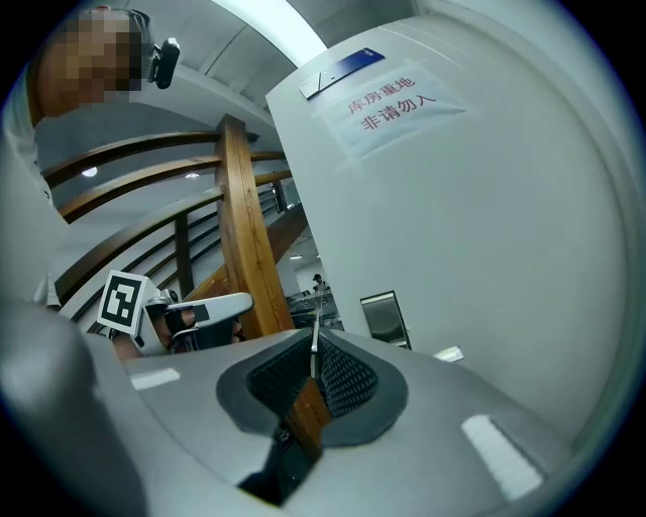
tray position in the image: No tray in view.
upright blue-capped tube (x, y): Not in frame.
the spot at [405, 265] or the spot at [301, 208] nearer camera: spot at [405, 265]
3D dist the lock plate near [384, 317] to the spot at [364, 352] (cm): 25
